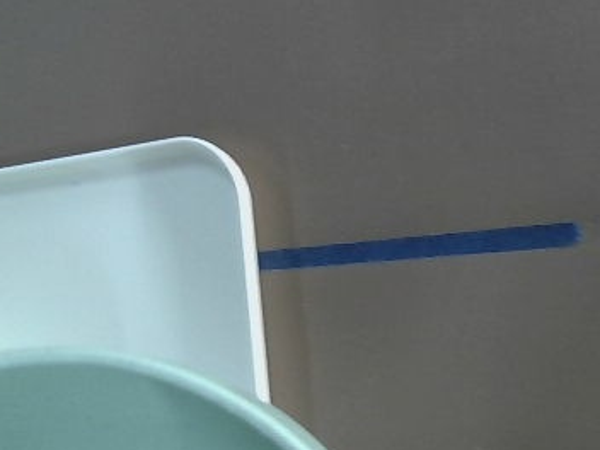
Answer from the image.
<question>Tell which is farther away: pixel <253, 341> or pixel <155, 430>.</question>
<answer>pixel <253, 341></answer>
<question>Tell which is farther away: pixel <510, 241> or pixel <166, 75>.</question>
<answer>pixel <166, 75></answer>
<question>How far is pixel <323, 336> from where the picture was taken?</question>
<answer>36.2 centimeters</answer>
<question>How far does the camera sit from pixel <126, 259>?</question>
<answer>41.0 centimeters</answer>
